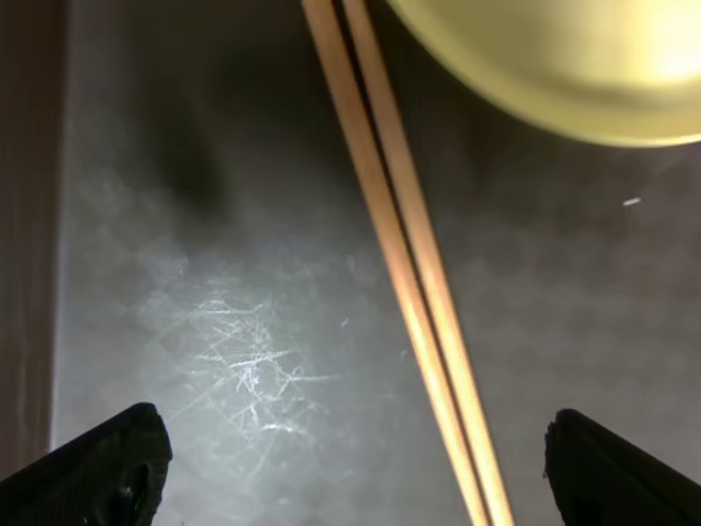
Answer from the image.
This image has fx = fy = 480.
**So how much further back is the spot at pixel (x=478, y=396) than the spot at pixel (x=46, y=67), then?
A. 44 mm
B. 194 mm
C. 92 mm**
A

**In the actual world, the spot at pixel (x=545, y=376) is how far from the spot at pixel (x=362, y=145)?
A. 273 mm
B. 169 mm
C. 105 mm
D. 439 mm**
C

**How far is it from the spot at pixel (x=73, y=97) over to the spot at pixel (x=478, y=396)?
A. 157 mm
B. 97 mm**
A

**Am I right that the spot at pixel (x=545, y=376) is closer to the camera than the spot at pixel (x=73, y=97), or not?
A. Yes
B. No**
B

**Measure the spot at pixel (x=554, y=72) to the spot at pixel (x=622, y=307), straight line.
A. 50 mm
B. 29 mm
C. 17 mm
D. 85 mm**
D

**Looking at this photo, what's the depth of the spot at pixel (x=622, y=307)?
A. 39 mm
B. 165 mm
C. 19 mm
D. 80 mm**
B

